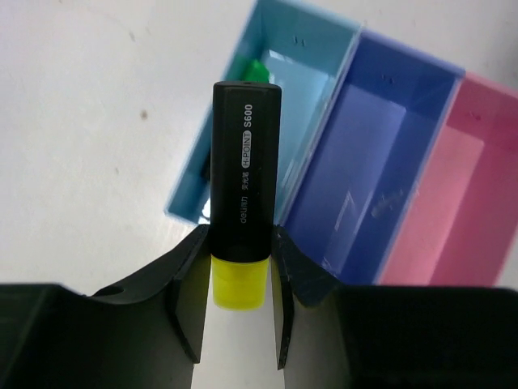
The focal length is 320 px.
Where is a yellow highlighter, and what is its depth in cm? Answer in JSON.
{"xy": [245, 107], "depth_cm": 11.2}
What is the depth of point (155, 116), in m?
0.29
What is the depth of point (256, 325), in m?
0.28
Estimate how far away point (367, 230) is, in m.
0.26
